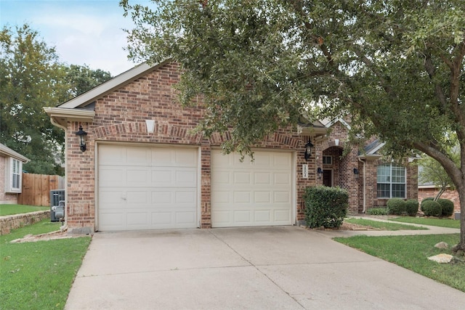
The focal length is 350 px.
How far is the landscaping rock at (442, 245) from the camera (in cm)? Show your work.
Edge pixels: (434, 245), (448, 245)
Actual span ≈ 31.4 cm
Span in the image = 448 − 434 = 14 px
Depth = focal length × actual span ÷ span in the image = 350 × 31.4 ÷ 14 = 785.0 cm
